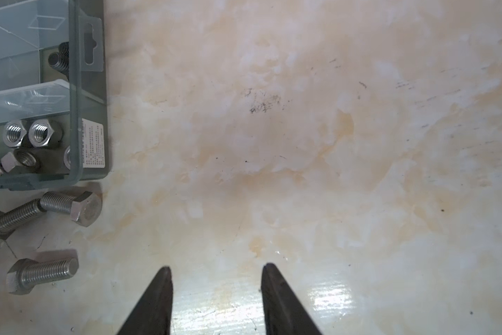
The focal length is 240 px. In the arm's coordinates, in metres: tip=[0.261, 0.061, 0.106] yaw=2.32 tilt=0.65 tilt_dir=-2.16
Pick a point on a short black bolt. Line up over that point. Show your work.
Short black bolt: pixel (60, 59)
Going straight down, the gripper lands at: (242, 237)
Error right in the picture ≈ -0.145 m
Error up in the picture ≈ 0.133 m
Picture right, in the arm's axes = (cos(yaw), sin(yaw)) = (cos(2.32), sin(2.32)) = (-0.681, 0.732)
Picture up, in the arm's axes = (-sin(yaw), cos(yaw)) = (-0.732, -0.681)
Move = error right * picture right + error up * picture up = -0.145 * (-0.681, 0.732) + 0.133 * (-0.732, -0.681) = (0.001, -0.197) m
Goal = tip + move = (0.261, 0.061) + (0.001, -0.197) = (0.262, -0.136) m
Distance to move = sqrt(0.001^2 + (-0.197)^2) = 0.197 m
Lined up already (within 0.02 m)? 0.197 >= 0.02, so no
